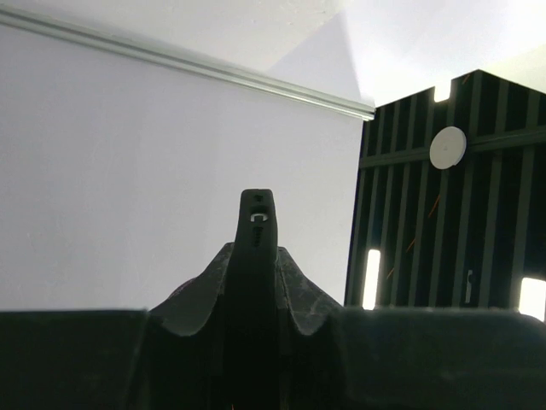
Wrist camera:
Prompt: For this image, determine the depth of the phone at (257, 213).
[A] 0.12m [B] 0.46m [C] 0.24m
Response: [A]

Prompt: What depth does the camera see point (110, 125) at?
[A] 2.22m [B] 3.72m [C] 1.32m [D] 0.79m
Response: [D]

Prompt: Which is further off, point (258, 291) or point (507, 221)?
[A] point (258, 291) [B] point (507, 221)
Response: [B]

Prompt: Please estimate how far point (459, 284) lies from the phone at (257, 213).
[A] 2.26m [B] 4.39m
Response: [A]

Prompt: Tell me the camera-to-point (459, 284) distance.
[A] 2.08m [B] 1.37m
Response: [A]

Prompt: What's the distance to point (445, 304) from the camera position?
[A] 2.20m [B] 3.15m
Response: [A]

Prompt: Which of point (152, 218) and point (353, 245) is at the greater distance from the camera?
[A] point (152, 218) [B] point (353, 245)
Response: [B]

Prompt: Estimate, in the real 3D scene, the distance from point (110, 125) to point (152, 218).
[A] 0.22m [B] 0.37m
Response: [A]

